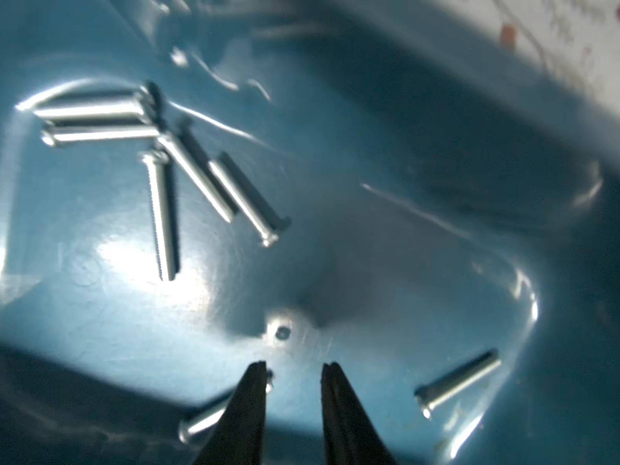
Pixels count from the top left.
the screws at column 162, row 213 depth from viewpoint: 8.8 centimeters
the spot at pixel column 83, row 239 distance from lens: 8.7 centimeters
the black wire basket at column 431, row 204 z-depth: Not visible
